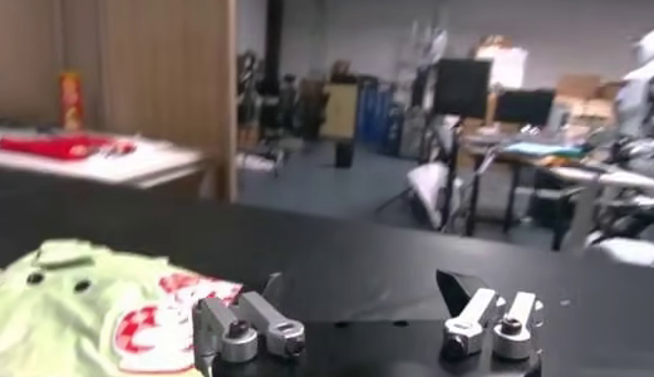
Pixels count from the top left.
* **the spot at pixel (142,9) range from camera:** 126.8 centimeters
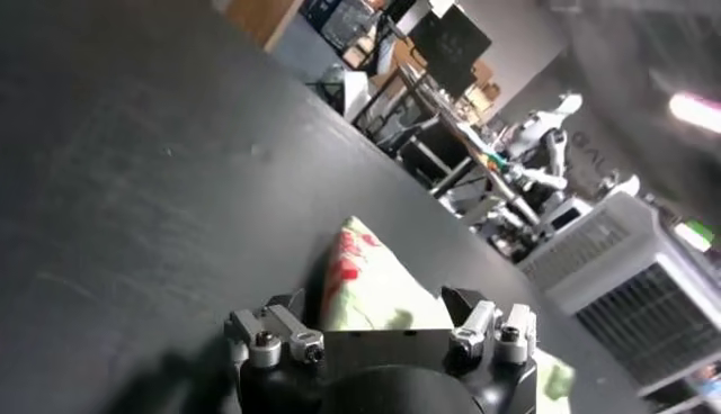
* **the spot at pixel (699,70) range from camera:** 548.4 centimeters
